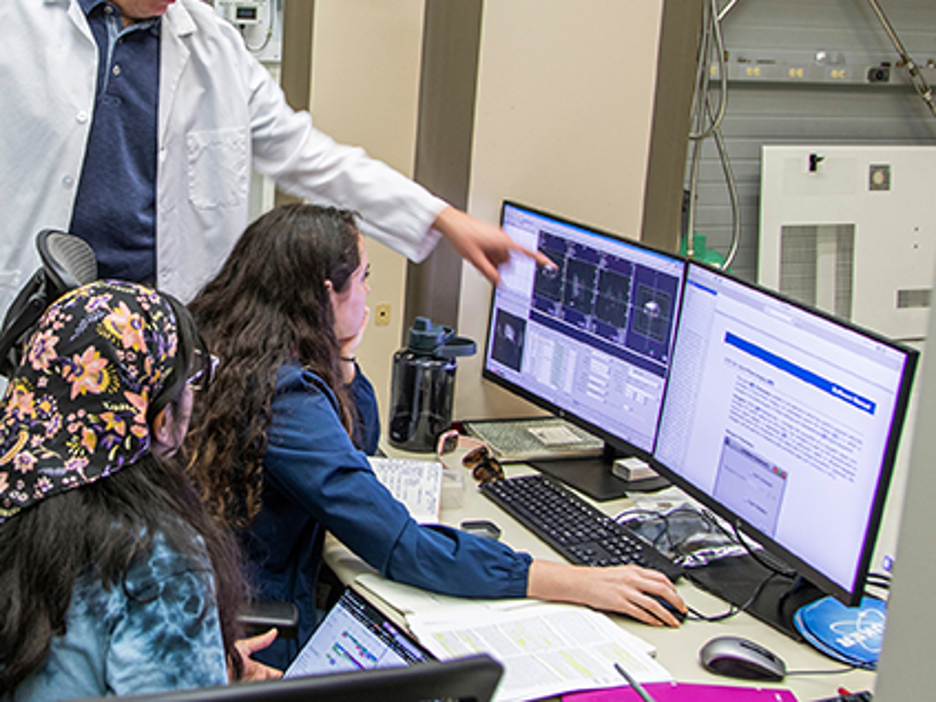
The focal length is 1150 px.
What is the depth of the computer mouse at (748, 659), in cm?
135.5
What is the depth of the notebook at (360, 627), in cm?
145.6
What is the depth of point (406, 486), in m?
1.818
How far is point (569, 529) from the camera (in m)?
1.737
